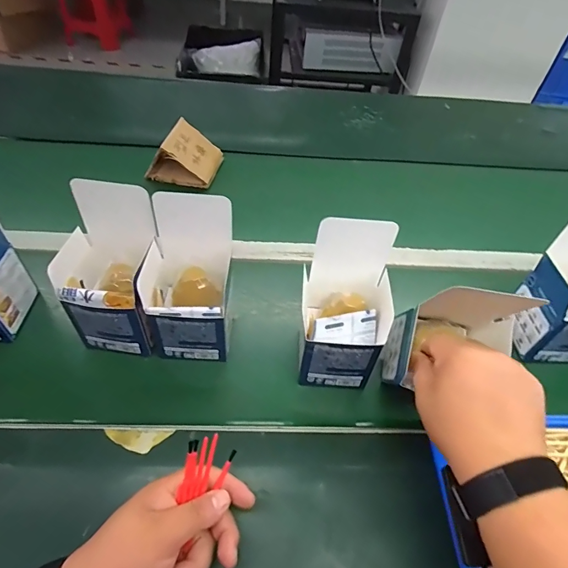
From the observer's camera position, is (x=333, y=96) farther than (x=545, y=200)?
Yes

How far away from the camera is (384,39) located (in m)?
1.893

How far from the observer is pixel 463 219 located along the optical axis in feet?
2.813

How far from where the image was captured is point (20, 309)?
0.472m

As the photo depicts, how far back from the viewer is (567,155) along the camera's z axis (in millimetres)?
877

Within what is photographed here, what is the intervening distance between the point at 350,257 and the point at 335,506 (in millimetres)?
248

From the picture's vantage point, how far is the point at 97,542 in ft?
0.948

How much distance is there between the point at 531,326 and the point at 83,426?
534 millimetres

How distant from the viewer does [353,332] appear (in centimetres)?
42.3

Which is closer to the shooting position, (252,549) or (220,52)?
(252,549)

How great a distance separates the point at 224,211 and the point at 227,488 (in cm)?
25.7

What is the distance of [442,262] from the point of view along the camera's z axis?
61.9 cm

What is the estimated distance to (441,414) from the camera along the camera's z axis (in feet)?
1.009

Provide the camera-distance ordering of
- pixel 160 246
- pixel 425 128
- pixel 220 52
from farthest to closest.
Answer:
pixel 220 52 > pixel 425 128 > pixel 160 246

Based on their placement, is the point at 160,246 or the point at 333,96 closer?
the point at 160,246

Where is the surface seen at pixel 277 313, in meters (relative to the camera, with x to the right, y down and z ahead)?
(-0.010, 0.043, 0.559)

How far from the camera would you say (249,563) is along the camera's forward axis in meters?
0.346

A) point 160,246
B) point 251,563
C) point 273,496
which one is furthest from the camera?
point 160,246

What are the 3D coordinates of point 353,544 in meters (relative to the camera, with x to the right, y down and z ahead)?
(0.063, 0.235, 0.355)

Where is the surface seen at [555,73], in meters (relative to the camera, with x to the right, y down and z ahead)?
(1.330, -1.031, 1.920)

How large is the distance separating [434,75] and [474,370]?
2.061 metres

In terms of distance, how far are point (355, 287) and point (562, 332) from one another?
25.0cm

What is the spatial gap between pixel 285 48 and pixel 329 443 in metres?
2.297
